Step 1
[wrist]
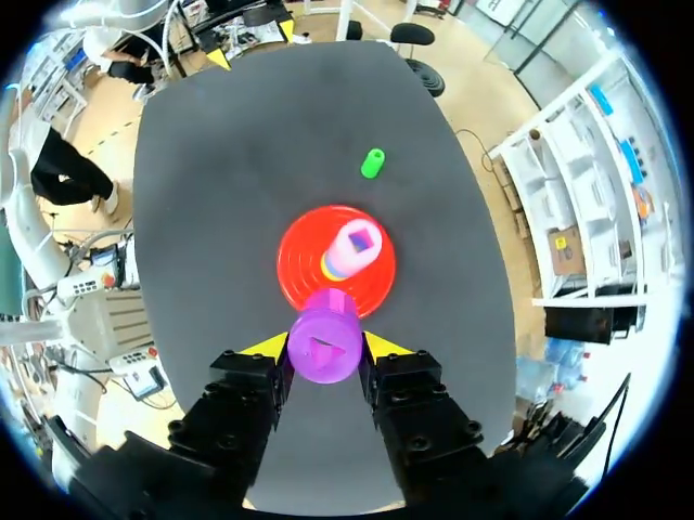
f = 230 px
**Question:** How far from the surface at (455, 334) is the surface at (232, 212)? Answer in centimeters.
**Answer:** 43

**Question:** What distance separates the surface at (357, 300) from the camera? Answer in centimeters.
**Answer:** 31

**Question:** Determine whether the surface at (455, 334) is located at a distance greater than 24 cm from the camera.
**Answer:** Yes.

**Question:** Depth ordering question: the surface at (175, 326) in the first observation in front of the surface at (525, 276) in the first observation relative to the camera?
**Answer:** Yes.

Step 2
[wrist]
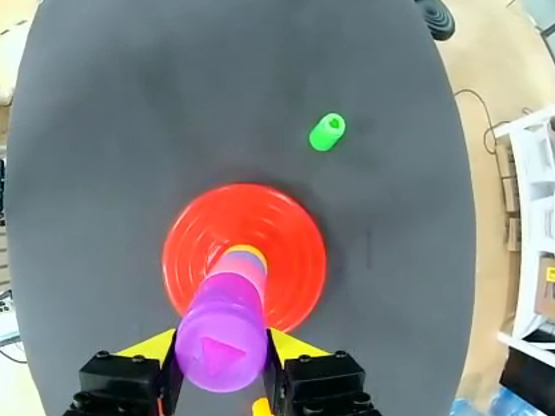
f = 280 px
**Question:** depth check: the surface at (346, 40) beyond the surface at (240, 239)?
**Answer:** Yes.

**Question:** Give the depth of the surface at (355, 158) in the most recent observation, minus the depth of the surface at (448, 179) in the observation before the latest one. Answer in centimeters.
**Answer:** -6

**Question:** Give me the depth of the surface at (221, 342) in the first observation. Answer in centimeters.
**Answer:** 31

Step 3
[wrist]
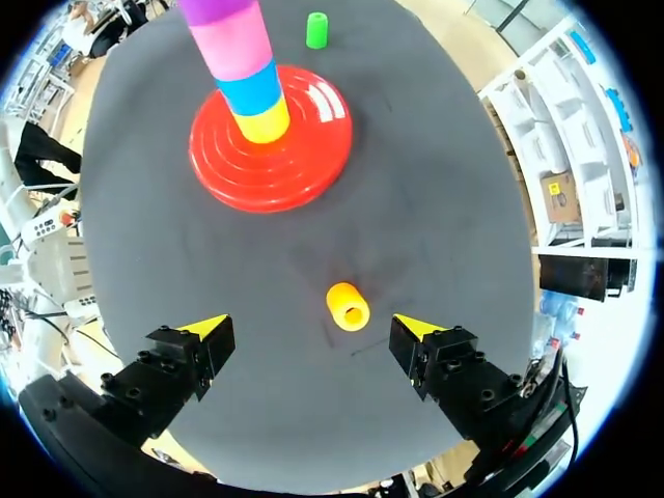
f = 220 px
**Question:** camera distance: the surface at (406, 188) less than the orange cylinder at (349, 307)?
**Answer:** No.

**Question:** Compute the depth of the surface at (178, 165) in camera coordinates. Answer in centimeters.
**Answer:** 21

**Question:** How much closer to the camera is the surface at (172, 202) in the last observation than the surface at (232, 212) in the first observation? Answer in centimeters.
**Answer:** 13

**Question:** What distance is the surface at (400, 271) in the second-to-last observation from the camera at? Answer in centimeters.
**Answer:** 31

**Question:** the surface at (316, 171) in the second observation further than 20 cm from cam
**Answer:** Yes.

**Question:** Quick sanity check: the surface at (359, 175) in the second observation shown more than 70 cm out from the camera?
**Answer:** No.

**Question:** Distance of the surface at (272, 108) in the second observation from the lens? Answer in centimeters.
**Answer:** 31

